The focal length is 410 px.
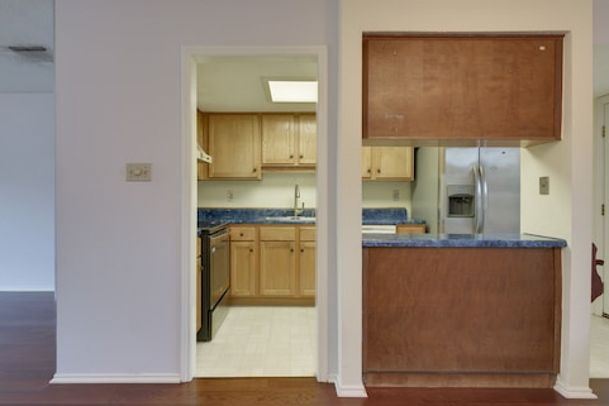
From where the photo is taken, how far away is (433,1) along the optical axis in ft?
7.38

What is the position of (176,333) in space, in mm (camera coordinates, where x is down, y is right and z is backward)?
(758, -747, -2419)

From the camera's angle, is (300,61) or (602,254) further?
(602,254)

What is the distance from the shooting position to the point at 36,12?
8.30 ft

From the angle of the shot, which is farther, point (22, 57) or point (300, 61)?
point (22, 57)

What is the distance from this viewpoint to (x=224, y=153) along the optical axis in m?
4.67

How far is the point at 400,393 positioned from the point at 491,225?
2.00m

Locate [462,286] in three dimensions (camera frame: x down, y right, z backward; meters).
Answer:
(0.47, 0.89, -2.36)

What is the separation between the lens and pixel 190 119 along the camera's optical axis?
241 centimetres

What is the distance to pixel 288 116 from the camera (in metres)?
4.67

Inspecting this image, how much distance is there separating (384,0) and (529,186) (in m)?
1.47

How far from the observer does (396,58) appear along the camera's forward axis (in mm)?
2319

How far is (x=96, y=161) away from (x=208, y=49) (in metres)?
0.91

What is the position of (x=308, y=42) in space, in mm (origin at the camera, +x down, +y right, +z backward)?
(-932, 20, -2377)

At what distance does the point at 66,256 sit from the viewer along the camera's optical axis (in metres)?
2.38

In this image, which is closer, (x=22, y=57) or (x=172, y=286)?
(x=172, y=286)

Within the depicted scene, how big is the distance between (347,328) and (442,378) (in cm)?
64

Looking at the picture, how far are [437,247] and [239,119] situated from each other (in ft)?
9.79

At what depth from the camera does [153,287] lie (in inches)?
94.7

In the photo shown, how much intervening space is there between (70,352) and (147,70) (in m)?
1.70

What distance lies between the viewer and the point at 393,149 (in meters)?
4.62
